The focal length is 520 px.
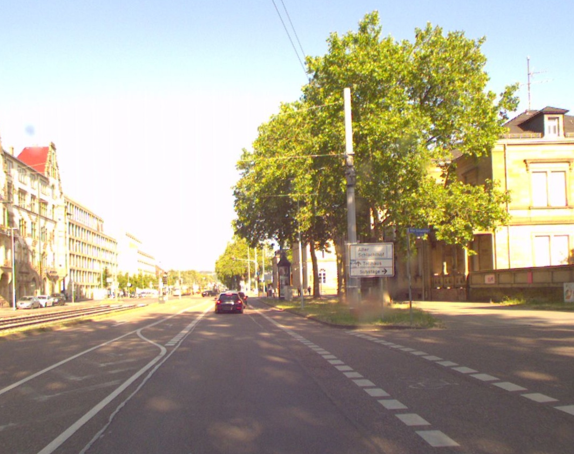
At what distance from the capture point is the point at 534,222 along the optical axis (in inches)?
1288

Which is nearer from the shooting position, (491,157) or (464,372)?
(464,372)

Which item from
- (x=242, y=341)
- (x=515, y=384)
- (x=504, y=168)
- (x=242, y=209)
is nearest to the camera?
(x=515, y=384)

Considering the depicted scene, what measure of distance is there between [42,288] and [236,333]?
208 ft

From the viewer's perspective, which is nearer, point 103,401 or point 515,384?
point 103,401

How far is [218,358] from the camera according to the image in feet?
34.0

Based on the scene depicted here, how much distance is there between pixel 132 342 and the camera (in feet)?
46.6

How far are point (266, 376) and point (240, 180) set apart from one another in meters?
41.9

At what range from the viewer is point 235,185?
5323 centimetres

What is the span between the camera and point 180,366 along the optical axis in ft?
30.7

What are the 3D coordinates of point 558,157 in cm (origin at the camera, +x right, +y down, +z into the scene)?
(1596, -394, 3357)

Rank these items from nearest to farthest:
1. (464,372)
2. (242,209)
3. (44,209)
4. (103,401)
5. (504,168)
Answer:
(103,401) → (464,372) → (504,168) → (242,209) → (44,209)

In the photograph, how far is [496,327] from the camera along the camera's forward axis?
1524 cm

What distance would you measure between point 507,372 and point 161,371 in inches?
221

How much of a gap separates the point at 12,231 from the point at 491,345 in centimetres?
5472

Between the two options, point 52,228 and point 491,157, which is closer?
point 491,157

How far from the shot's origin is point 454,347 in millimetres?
11275

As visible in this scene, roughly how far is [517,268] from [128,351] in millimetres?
21601

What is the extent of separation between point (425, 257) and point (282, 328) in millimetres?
21388

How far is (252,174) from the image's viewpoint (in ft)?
155

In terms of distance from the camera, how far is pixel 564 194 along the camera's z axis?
3350 cm

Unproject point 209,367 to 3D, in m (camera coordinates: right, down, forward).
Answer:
(-1.43, 2.51, 9.13)

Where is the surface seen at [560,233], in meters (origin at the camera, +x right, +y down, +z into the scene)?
(16.04, 0.53, 32.98)
